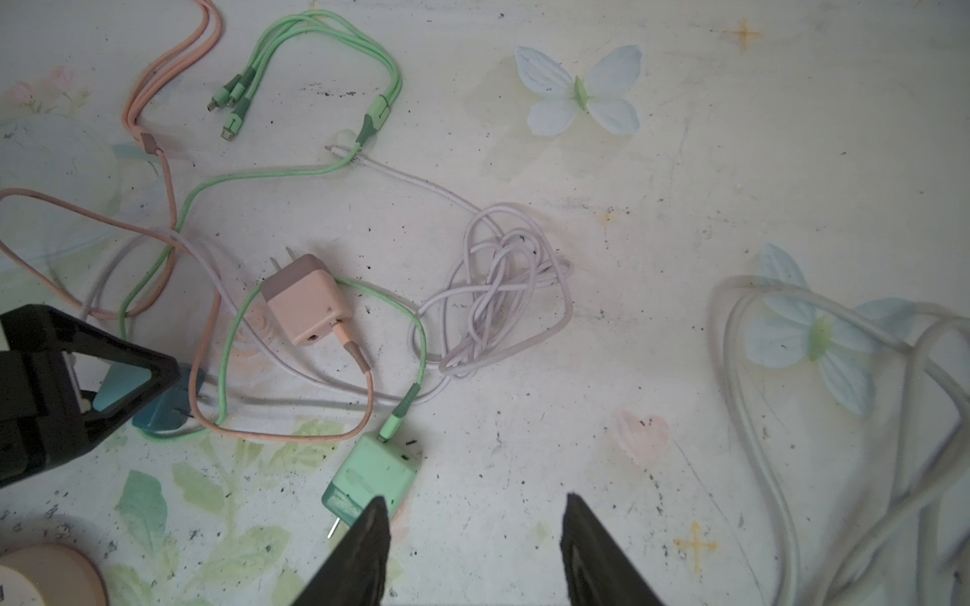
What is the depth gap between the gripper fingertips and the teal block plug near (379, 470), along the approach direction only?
0.082m
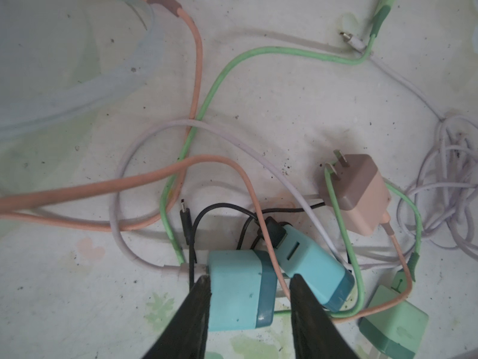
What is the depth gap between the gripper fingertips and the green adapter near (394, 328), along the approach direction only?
0.032m
